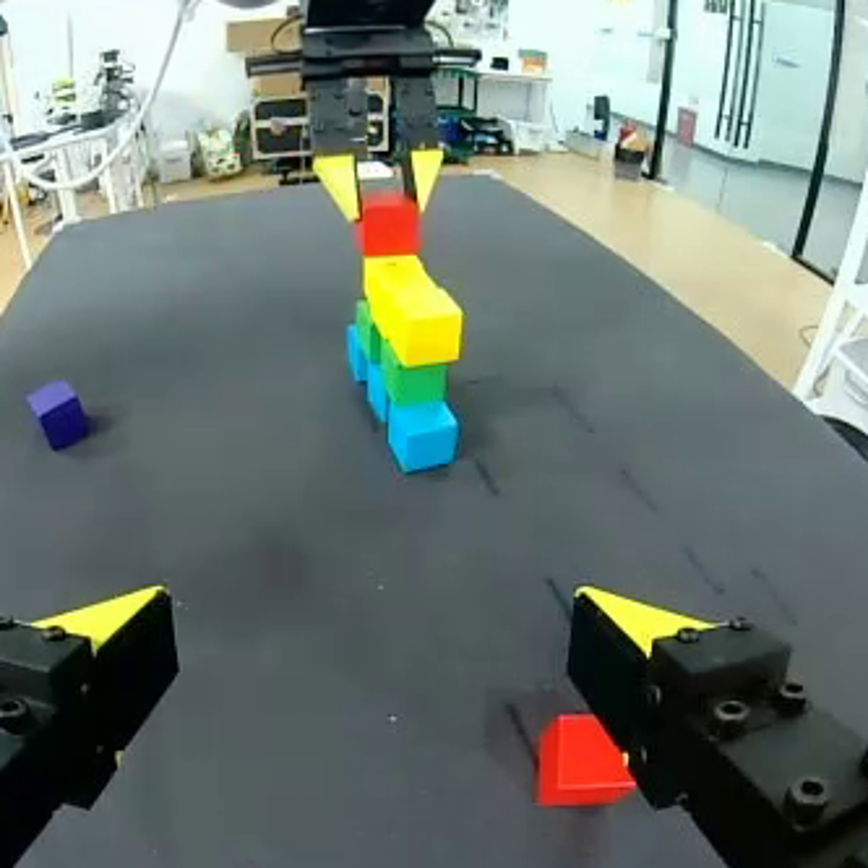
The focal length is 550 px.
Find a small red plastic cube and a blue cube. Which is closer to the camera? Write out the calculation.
Small red plastic cube: pixel (579, 762), depth ≈ 15.2 cm
Blue cube: pixel (418, 428), depth ≈ 29.6 cm
Compare the depths: 15.2 < 29.6
Answer: small red plastic cube
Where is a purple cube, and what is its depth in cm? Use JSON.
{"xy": [53, 402], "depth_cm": 30.4}
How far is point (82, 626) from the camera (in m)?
0.075
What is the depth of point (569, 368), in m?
0.395
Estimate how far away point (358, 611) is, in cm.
23.7
